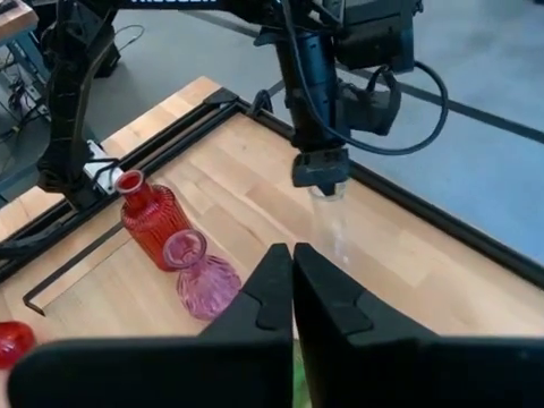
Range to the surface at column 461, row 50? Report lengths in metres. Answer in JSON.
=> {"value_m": 2.25}
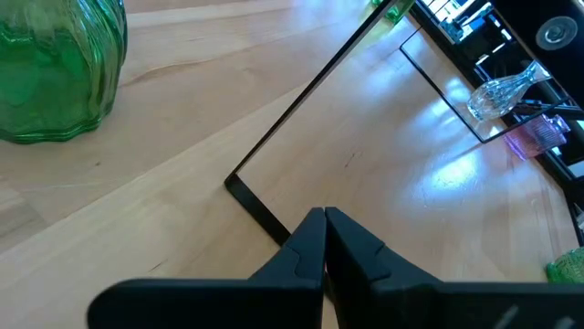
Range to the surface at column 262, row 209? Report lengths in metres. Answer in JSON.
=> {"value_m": 0.17}
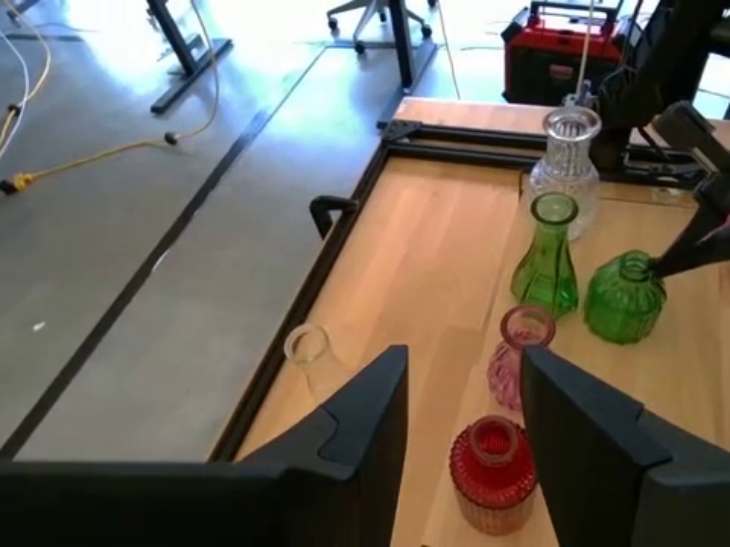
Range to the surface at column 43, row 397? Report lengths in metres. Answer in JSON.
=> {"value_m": 1.82}
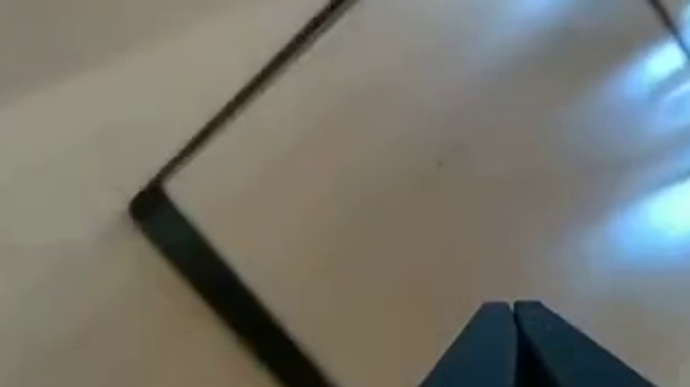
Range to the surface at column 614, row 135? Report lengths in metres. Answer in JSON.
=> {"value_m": 0.33}
